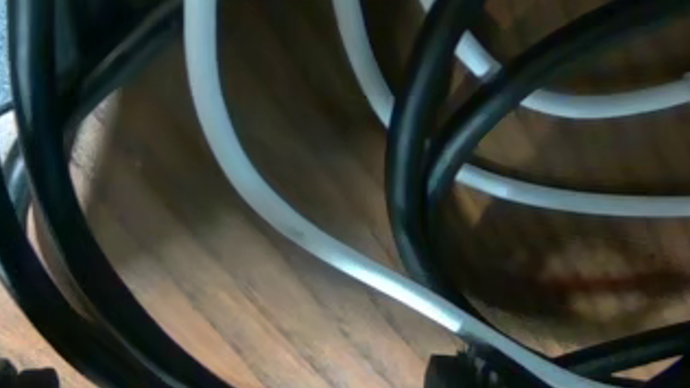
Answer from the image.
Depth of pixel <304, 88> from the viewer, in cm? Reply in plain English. The distance from the camera to pixel <304, 88> comes out to 9.1cm.
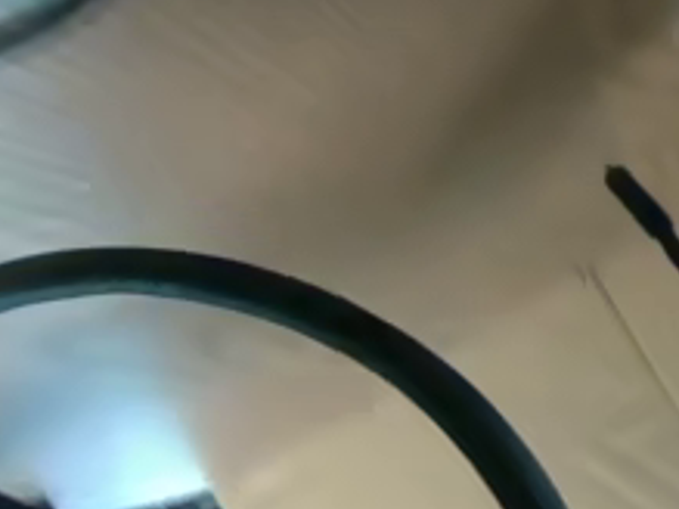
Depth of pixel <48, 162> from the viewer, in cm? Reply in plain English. The distance from the camera to pixel <48, 162> comes out to 27.5cm.
